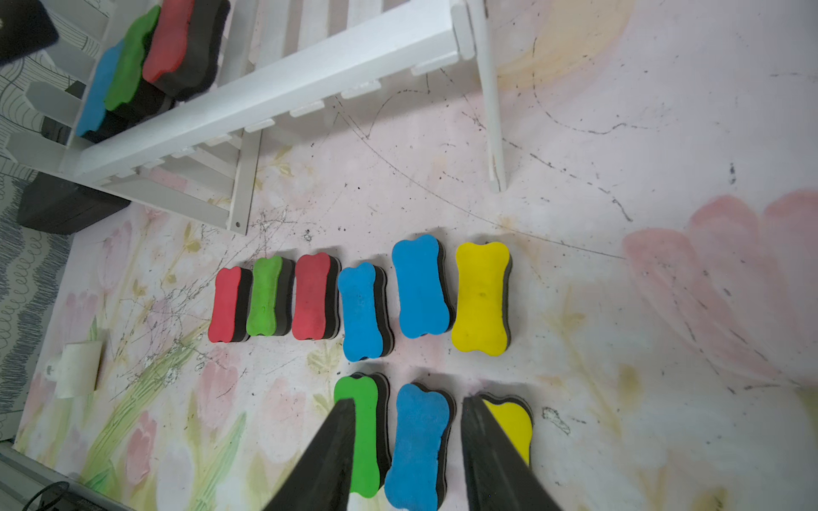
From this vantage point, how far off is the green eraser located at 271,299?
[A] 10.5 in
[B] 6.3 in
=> [A]
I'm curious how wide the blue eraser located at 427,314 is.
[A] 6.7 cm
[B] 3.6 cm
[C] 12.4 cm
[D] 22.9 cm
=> [B]
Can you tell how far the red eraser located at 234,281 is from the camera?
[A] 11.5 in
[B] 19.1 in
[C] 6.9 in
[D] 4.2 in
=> [A]
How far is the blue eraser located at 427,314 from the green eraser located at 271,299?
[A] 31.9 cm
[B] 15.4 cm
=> [B]
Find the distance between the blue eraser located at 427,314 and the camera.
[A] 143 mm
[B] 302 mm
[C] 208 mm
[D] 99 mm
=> [C]
